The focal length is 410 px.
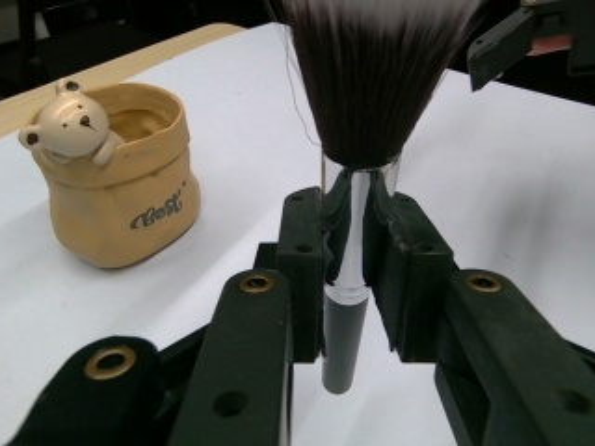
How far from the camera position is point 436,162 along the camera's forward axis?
13.11 inches

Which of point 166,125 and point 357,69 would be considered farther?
point 166,125

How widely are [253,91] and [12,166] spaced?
8.42 inches

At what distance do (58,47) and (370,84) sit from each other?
1121 millimetres

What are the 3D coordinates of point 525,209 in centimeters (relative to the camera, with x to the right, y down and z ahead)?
(17.2, -1.1, 29.4)

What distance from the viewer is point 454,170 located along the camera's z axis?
325 mm

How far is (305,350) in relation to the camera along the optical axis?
85 mm

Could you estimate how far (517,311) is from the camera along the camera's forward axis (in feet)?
0.209

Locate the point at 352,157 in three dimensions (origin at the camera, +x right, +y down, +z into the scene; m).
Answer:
(0.011, -0.013, 0.079)

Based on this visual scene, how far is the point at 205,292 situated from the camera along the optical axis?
0.229 m

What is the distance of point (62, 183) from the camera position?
20.1cm

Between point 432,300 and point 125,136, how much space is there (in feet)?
0.775

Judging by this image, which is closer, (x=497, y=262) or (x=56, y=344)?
(x=56, y=344)

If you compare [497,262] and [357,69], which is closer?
[357,69]

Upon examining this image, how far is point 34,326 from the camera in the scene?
211 mm

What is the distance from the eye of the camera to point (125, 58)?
50.7cm

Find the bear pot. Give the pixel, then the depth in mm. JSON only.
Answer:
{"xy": [118, 186], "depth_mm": 204}
